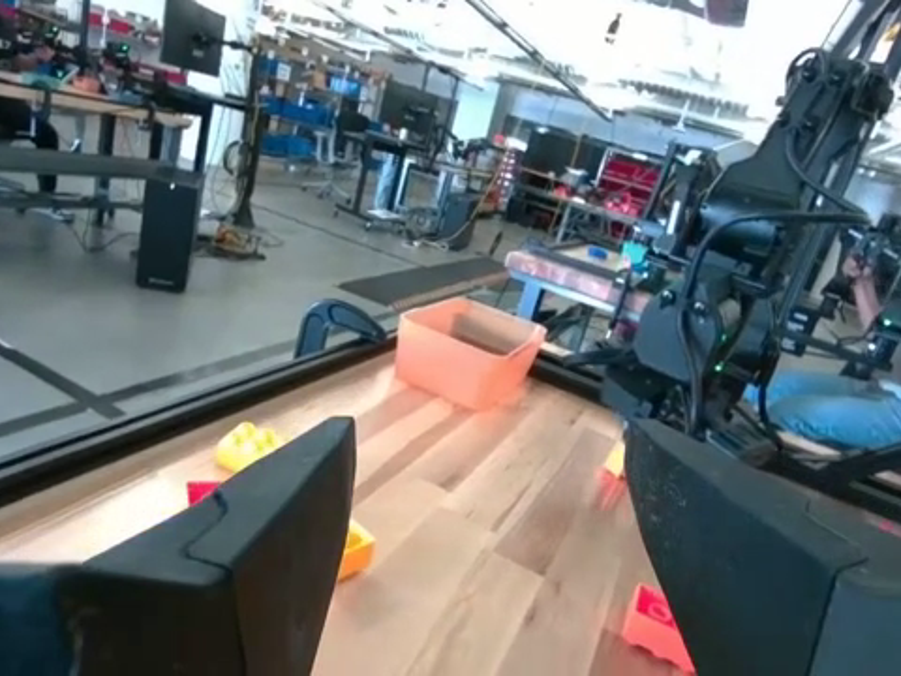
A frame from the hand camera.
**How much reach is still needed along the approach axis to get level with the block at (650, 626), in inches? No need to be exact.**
around 7 in

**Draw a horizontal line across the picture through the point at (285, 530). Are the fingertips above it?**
yes

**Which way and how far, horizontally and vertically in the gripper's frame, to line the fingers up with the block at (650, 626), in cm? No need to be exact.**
11 cm right, 22 cm down

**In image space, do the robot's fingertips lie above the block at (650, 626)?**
yes

